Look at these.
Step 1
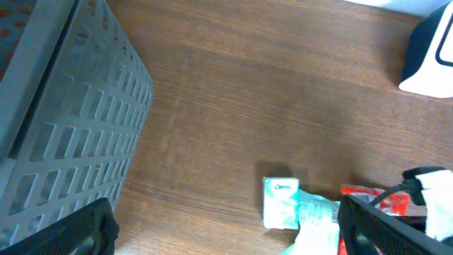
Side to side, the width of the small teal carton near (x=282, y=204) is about 2.1 in.
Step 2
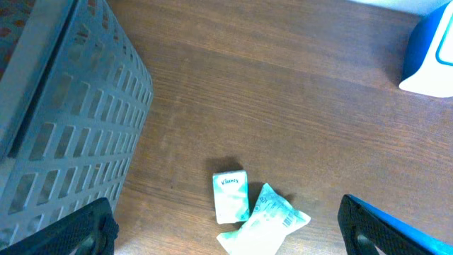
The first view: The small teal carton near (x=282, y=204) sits 13.5 in from the camera.
